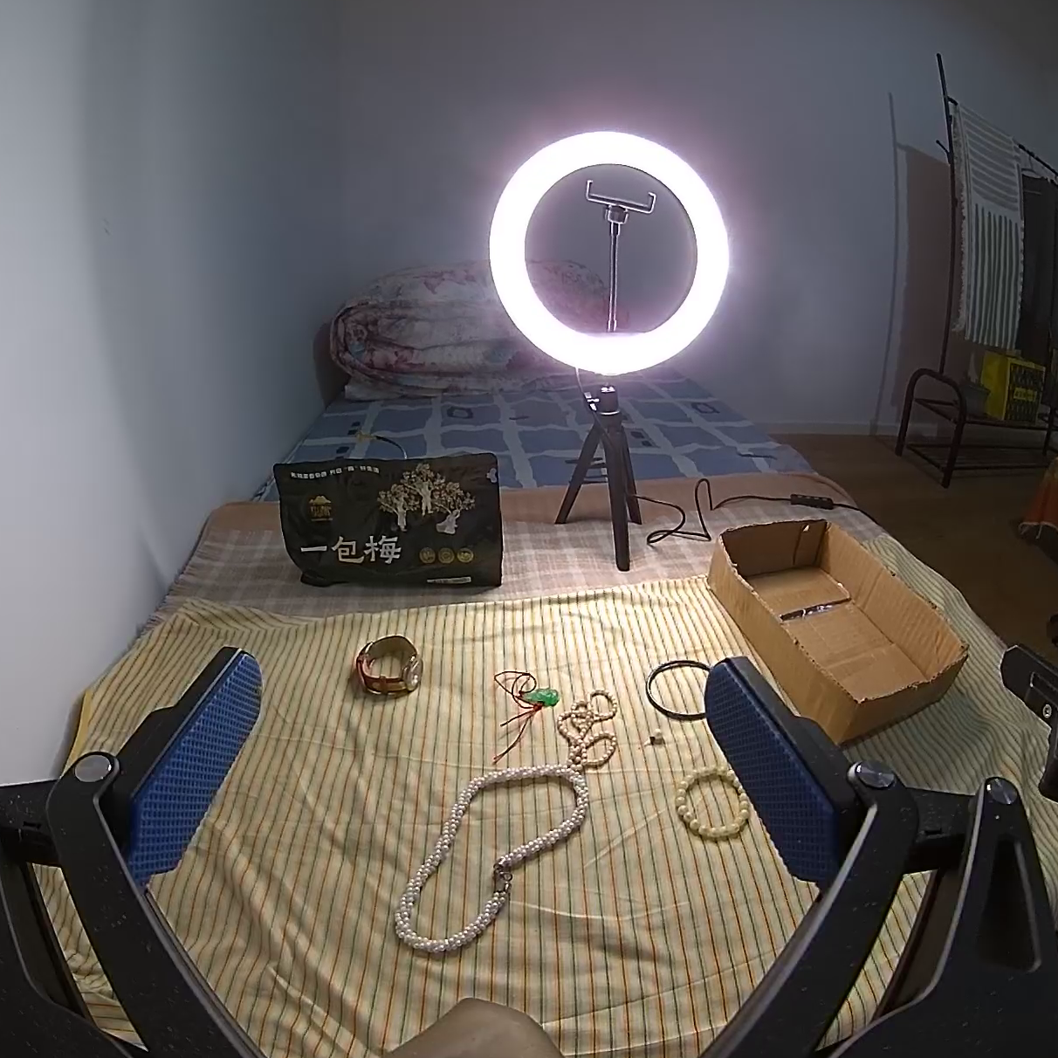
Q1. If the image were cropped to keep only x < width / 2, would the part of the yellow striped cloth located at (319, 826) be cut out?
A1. no

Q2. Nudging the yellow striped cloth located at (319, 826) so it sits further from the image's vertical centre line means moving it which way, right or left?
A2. left

